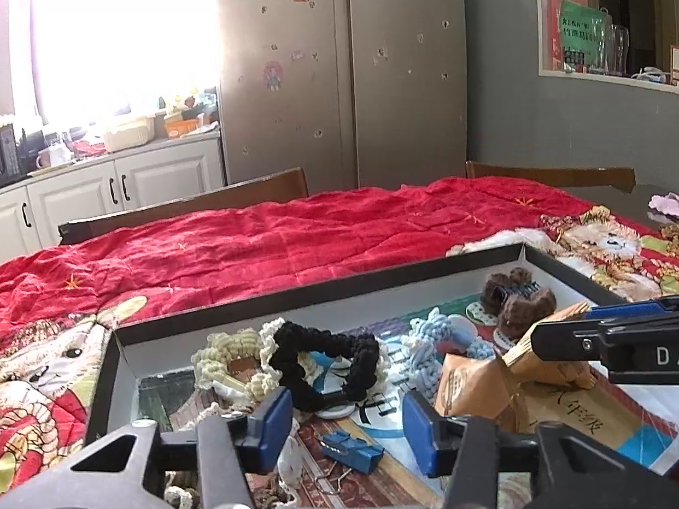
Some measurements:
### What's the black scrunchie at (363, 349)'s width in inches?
About 2.2 in.

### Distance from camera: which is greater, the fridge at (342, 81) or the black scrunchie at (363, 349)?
The fridge.

